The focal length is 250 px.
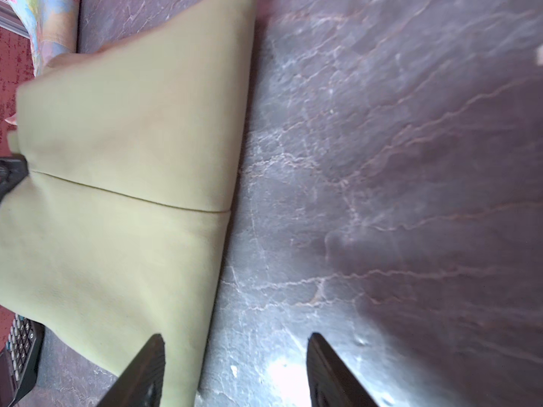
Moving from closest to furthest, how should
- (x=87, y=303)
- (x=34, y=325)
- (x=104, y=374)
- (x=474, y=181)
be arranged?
(x=474, y=181), (x=87, y=303), (x=104, y=374), (x=34, y=325)

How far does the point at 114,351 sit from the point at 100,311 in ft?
0.08

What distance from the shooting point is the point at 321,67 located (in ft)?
0.43

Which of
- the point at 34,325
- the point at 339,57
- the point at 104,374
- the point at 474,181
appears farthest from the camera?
the point at 34,325

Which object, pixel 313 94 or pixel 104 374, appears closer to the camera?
pixel 313 94

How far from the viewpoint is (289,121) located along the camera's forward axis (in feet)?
0.46

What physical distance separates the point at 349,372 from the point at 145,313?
119mm

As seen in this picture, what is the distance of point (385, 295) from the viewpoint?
112mm

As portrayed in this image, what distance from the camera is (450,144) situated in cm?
10.4

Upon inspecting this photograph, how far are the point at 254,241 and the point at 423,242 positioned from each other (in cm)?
7.9

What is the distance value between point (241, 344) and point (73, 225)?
136 mm

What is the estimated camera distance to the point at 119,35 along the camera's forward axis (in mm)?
261

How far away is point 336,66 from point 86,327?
0.20m

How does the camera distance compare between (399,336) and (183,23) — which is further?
(183,23)

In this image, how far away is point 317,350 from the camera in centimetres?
8.7

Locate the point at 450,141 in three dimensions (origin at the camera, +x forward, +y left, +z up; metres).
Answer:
(0.104, -0.064, 0.021)

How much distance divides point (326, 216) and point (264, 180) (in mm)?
40

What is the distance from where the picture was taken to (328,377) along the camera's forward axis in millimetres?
77

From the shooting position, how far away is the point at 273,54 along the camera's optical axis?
14.8 centimetres

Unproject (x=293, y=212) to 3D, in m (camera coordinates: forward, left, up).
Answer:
(0.135, -0.010, -0.004)

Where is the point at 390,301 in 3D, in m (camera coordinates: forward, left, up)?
(0.111, -0.046, -0.037)

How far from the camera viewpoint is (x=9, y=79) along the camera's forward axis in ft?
1.47
